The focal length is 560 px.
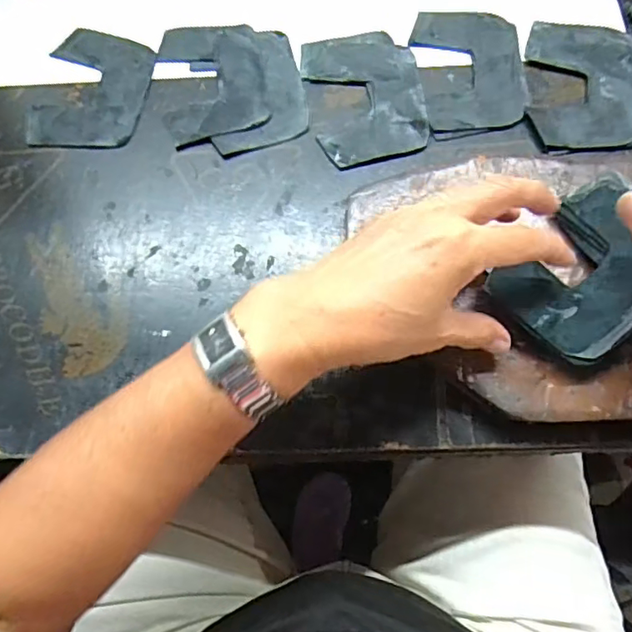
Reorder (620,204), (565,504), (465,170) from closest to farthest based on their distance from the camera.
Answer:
(620,204) → (465,170) → (565,504)

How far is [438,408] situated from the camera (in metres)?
0.338

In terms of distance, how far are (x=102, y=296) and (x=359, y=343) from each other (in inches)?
7.39

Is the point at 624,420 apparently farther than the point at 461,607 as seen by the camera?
No

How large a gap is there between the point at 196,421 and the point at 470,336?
0.146 m

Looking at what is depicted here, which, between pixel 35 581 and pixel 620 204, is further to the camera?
pixel 620 204

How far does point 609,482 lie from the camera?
986 millimetres

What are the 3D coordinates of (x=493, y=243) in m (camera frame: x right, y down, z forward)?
(0.085, -0.035, 0.266)

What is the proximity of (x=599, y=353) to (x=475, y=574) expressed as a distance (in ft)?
0.607

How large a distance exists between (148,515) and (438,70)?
35.6cm

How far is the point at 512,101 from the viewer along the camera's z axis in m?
0.401

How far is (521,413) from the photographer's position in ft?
1.037

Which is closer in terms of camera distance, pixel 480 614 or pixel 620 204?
pixel 620 204

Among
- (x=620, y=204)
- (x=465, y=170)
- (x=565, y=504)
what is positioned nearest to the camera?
(x=620, y=204)

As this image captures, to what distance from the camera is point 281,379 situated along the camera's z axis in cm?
25.4

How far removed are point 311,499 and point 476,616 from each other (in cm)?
62.1

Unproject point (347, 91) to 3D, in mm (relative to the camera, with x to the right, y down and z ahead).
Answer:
(23, -164, 405)

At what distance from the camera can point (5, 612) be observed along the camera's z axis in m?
0.237

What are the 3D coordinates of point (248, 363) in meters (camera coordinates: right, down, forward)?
(-0.030, 0.021, 0.248)

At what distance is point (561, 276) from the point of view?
0.344 m

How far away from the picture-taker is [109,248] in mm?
363

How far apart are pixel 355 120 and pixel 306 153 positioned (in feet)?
0.144

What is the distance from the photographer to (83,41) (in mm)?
414
